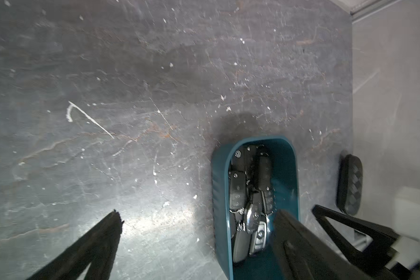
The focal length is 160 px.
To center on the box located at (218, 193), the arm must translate right.
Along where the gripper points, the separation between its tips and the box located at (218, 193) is 13 centimeters.
